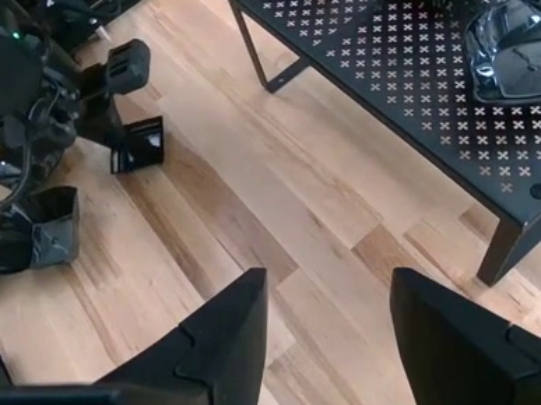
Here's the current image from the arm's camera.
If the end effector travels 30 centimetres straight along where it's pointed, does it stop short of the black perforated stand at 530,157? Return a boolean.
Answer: false
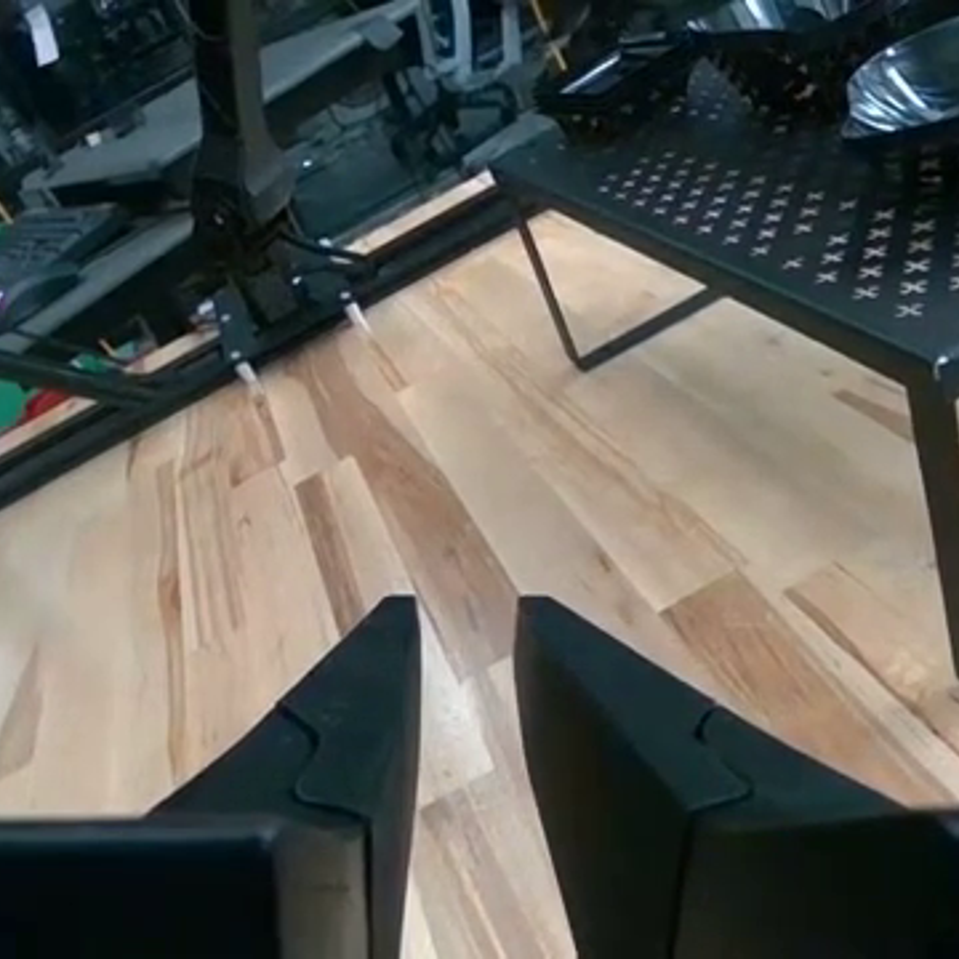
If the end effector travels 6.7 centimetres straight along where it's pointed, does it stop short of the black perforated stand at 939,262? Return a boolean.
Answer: true
